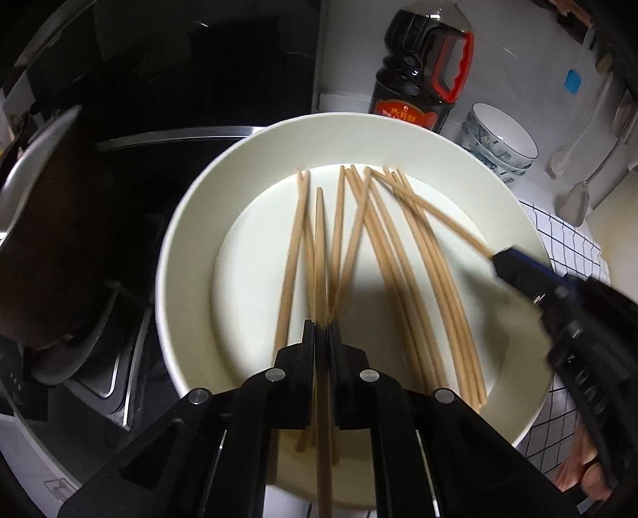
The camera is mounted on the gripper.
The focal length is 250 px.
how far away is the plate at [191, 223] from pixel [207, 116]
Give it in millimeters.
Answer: 233
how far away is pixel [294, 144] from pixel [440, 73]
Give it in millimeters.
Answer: 186
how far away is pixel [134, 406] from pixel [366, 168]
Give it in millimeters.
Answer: 313
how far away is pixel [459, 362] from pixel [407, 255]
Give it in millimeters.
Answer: 97
